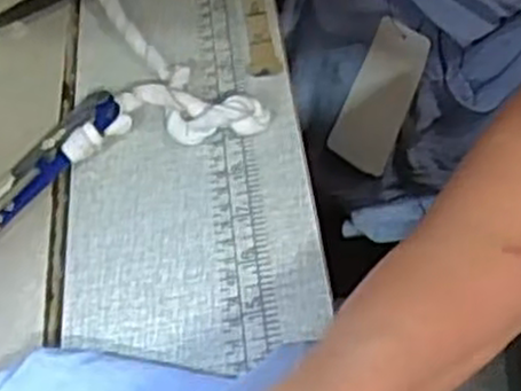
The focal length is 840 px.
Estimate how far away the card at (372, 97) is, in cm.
65.3
